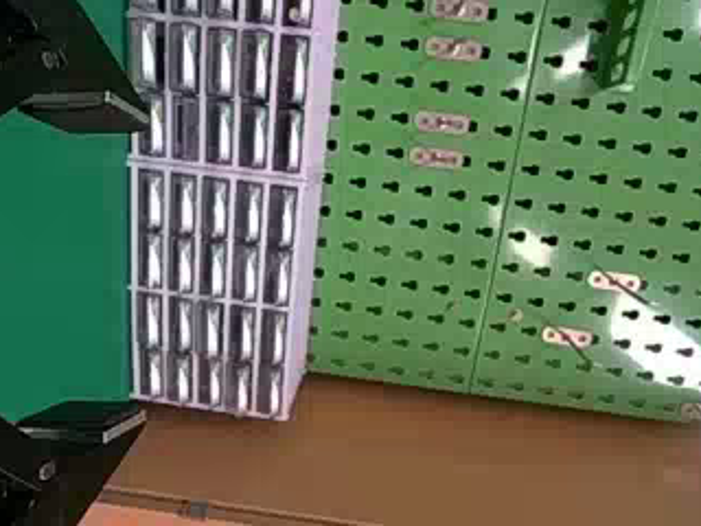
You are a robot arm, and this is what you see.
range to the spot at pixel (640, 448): 85.9 centimeters.
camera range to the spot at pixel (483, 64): 77.6 centimeters.
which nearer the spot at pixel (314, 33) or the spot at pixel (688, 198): The spot at pixel (314, 33).
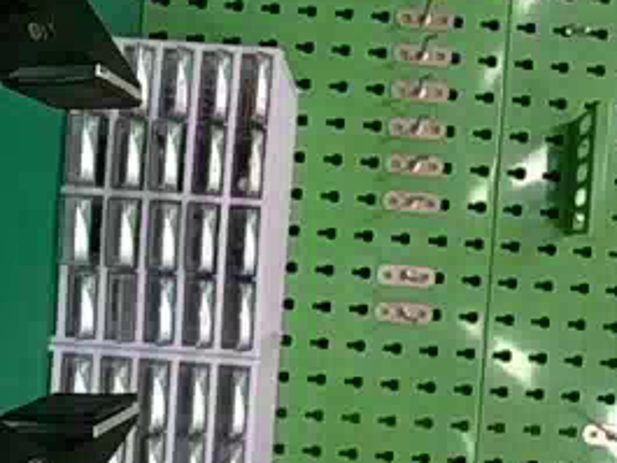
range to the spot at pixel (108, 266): 64.3 centimeters.
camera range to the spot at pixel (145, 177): 65.2 centimeters.
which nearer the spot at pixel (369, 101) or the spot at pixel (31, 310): The spot at pixel (31, 310).
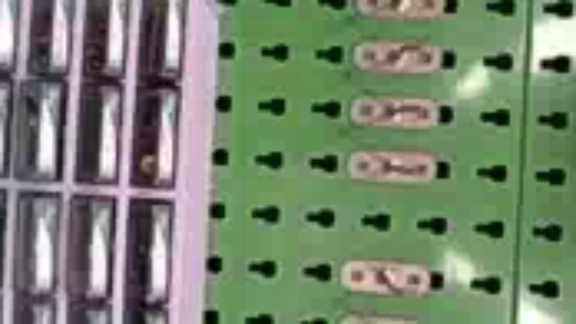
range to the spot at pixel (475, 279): 81.3 centimeters.
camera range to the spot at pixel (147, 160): 61.2 centimeters.
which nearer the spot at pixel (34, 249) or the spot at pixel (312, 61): The spot at pixel (34, 249).
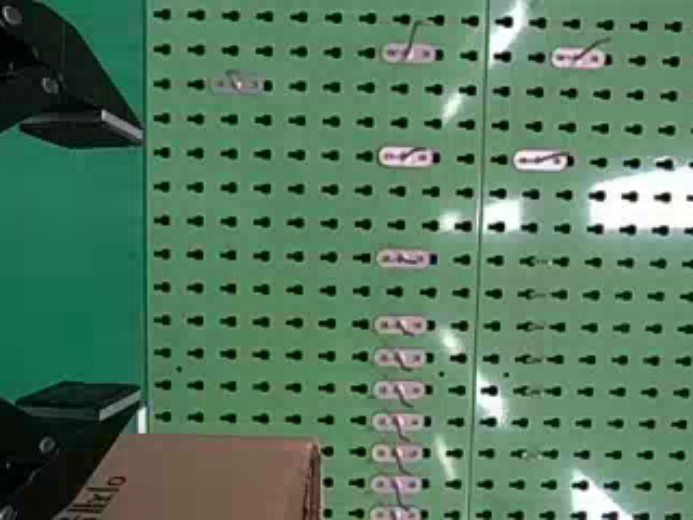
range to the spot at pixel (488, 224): 82.1 centimeters.
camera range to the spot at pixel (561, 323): 85.9 centimeters.
